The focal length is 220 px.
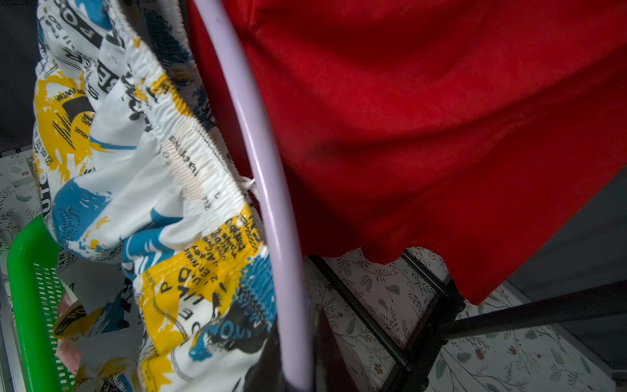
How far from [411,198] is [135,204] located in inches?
10.54

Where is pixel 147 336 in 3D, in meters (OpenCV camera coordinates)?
(-0.086, 0.074, 0.121)

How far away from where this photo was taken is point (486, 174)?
26.2 cm

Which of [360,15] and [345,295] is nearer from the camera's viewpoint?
[360,15]

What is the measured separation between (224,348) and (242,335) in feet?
0.11

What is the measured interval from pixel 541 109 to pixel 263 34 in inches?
9.27

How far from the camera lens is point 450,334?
34.3 centimetres

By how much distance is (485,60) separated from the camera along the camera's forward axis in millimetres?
163

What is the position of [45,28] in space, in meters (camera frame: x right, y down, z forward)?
(-0.163, -0.096, 0.138)

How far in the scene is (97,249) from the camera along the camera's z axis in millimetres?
138

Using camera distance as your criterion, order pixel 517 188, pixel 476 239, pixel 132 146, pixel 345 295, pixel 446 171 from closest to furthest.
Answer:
pixel 132 146 → pixel 446 171 → pixel 517 188 → pixel 476 239 → pixel 345 295

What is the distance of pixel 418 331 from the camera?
0.40 meters

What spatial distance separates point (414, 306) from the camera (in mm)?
427

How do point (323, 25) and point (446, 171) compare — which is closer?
point (323, 25)

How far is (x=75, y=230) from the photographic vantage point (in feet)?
0.48

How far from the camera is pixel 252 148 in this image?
68 millimetres

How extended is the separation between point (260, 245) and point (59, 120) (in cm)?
17.8

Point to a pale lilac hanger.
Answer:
(268, 169)
